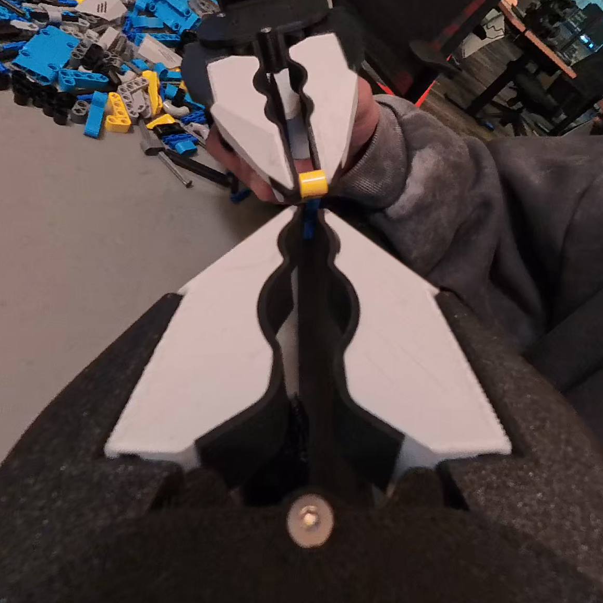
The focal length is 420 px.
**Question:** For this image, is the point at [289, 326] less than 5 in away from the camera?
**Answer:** no

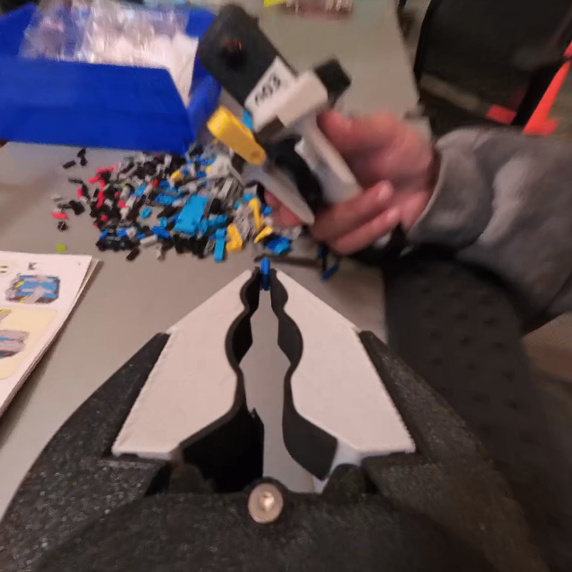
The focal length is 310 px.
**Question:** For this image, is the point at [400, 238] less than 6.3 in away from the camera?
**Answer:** no

